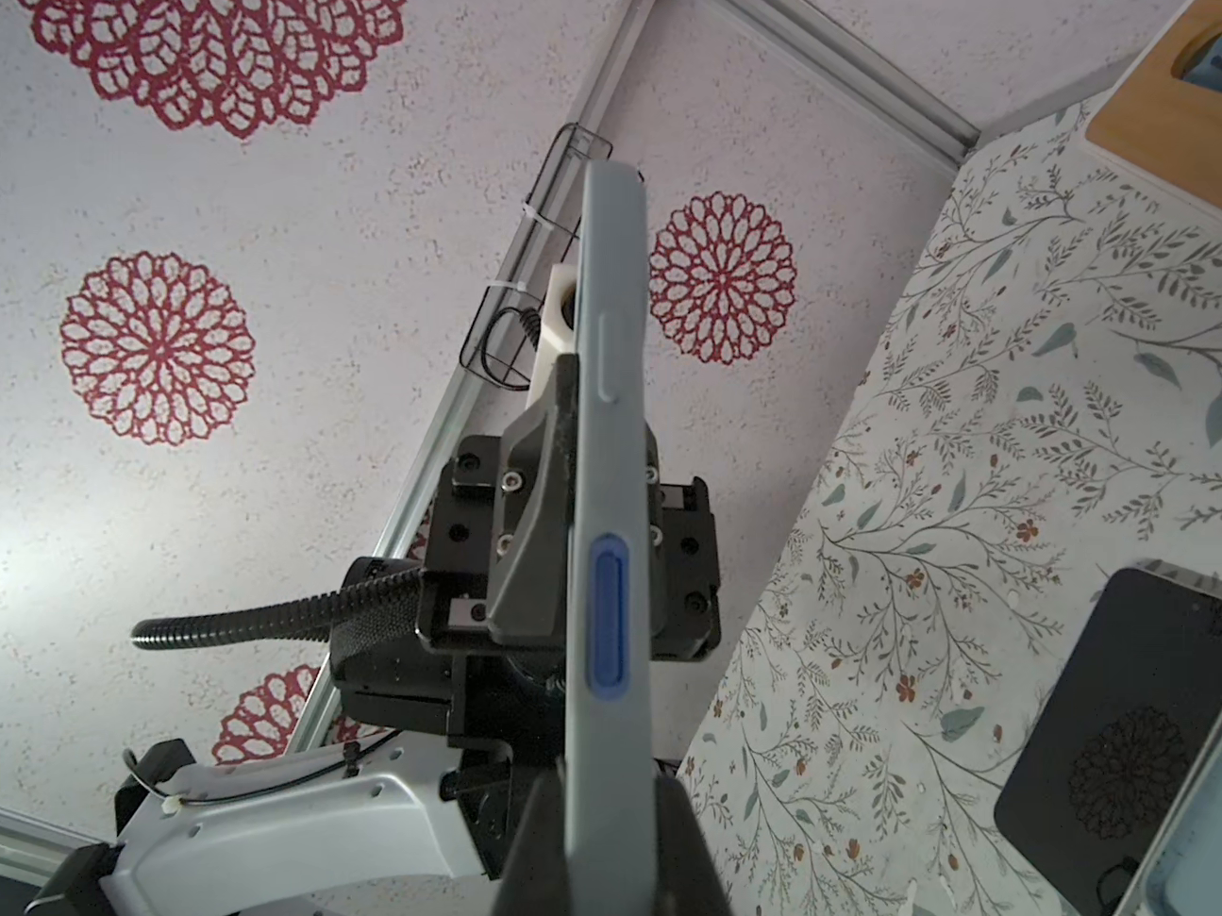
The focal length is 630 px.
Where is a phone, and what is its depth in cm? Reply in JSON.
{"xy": [1151, 683], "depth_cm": 29.6}
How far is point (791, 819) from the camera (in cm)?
48.9
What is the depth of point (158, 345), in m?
0.61
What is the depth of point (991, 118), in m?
0.66
